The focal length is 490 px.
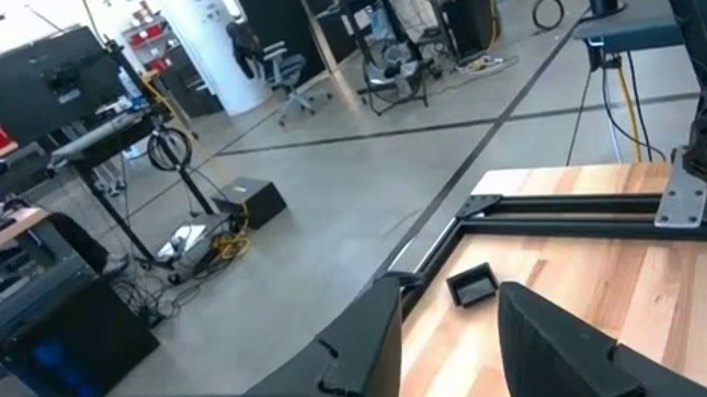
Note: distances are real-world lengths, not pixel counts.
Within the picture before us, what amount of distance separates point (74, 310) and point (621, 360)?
9.075 feet

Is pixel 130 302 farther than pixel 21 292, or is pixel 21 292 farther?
pixel 130 302

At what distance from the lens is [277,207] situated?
3.447 m

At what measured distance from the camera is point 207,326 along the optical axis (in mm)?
2620

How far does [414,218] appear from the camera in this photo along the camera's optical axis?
2.574m

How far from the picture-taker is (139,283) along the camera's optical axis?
3.349 metres

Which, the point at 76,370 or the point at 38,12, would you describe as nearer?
the point at 76,370

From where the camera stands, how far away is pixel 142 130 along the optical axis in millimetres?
2987

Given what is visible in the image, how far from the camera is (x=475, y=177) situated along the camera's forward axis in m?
2.644

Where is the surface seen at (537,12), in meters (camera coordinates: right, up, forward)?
(1.821, 1.839, 4.707)

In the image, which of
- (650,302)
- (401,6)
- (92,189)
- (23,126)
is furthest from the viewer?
(401,6)

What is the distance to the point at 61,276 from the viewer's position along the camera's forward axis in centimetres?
255.4

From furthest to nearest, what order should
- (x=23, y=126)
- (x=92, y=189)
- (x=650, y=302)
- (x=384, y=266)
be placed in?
(x=92, y=189)
(x=23, y=126)
(x=384, y=266)
(x=650, y=302)

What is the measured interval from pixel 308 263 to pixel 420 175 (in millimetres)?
858

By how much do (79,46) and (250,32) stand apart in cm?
242.9

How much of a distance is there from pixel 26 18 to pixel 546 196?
5633mm

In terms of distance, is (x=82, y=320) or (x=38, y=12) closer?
(x=82, y=320)

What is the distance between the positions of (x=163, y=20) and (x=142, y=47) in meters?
0.383

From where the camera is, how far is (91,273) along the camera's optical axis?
2.554 m

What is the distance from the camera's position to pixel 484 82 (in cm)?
384.2

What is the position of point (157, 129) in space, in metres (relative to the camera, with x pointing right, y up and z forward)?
(-1.139, 0.407, 3.044)

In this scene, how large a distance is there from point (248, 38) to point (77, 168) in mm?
2654

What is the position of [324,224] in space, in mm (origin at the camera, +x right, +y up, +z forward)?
(-167, -158, 3009)
